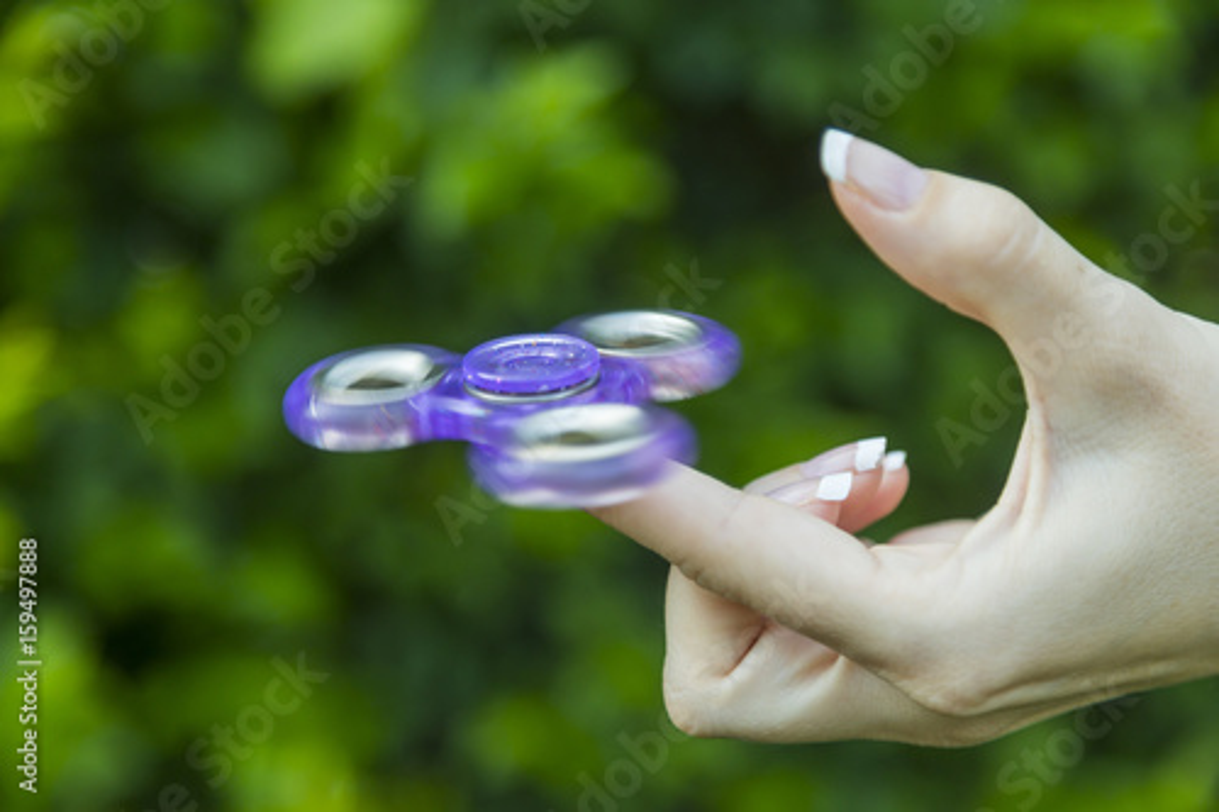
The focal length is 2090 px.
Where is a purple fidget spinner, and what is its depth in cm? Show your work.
Pixel: (527, 403)
Edge pixels: (284, 413), (732, 374)
Apparent span = √((732 − 284)² + (413 − 374)²) = 450 px
Real span ≈ 7.0 cm
Distance from the camera = focal length × real span ÷ apparent span = 2090 × 7.0 ÷ 450 = 32.5 cm
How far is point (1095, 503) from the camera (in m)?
0.32
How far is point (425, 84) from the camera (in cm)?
45.2
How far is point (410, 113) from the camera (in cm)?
44.9
